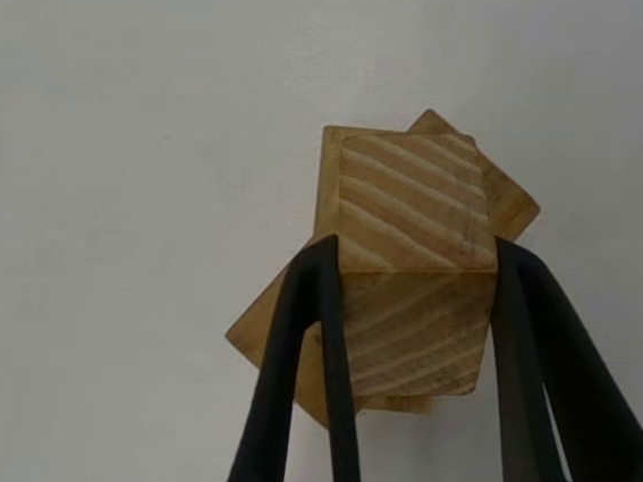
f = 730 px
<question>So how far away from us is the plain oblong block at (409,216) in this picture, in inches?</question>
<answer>About 4.9 inches</answer>
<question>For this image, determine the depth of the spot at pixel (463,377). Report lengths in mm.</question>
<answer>About 130 millimeters</answer>
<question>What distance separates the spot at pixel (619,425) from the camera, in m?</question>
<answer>About 0.086 meters</answer>
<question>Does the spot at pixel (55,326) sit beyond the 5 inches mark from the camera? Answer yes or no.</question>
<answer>Yes</answer>
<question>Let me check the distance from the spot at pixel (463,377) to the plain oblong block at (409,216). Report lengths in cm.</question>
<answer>About 3.1 centimeters</answer>
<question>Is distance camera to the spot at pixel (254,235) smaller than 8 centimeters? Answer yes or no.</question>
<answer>No</answer>
